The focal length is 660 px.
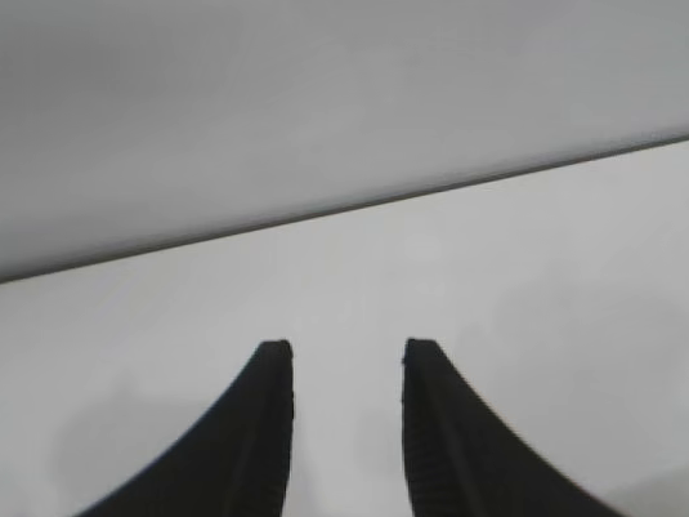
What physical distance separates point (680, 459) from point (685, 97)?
181mm

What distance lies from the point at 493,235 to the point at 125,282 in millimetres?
185

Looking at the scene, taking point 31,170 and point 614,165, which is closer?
point 31,170

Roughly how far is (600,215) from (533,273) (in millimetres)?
54

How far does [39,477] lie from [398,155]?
8.50 inches

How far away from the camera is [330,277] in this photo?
32.9cm

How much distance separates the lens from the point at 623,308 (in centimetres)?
33.6

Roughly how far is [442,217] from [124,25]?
0.628ft

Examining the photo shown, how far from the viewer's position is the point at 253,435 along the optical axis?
8.8 centimetres

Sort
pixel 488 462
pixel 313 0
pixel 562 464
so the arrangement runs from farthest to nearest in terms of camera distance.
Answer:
pixel 562 464
pixel 313 0
pixel 488 462

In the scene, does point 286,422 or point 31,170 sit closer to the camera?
point 286,422

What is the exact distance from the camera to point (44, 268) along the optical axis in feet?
1.09

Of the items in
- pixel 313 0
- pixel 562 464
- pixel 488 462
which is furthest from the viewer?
pixel 562 464

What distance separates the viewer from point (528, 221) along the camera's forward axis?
0.35 m

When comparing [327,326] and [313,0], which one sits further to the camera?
[327,326]

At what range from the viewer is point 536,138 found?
34.4 centimetres

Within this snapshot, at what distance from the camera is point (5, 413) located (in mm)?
298

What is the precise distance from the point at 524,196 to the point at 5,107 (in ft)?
0.81

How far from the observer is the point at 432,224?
344 mm

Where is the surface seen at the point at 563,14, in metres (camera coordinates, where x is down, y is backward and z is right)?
(-0.094, -0.256, 0.085)

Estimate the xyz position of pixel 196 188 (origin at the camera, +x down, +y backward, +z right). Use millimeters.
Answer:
(-32, -306, -68)

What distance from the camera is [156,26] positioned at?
209 mm

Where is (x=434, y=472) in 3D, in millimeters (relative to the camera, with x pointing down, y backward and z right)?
(30, -94, 13)
